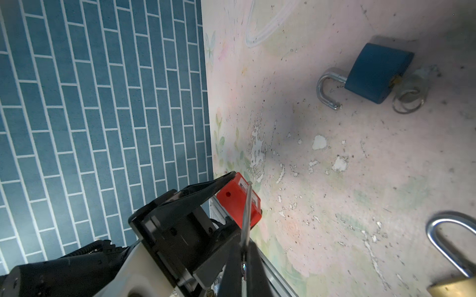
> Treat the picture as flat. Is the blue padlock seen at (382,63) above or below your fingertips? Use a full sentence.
The blue padlock seen at (382,63) appears above the fingertips in the picture.
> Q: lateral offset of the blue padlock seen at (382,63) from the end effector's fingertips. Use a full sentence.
The lateral offset of the blue padlock from the gripper fingertips is 0.116 m right.
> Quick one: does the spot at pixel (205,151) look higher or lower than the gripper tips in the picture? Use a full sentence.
In the picture, the spot at pixel (205,151) appears higher than the gripper tips.
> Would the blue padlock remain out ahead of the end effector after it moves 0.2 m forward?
no
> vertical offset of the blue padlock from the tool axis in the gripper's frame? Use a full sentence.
To line the gripper up with the blue padlock in its own frame, it must move 0.089 m up.
